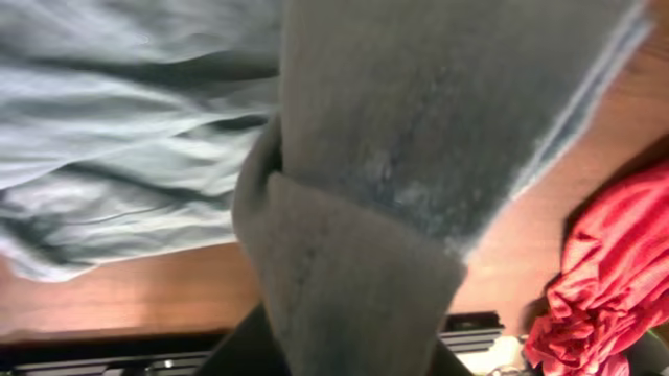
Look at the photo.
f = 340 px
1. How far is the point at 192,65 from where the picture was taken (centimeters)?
Depth: 21.4 cm.
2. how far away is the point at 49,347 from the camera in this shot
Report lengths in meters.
It's about 0.350 m away.
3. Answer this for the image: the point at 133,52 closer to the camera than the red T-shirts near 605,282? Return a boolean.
True
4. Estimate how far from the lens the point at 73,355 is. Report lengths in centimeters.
Around 35.9 cm.
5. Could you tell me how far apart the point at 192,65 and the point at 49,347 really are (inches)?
Roughly 13.7 in in a straight line.
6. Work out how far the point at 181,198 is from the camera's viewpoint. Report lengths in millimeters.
That's 270 mm.
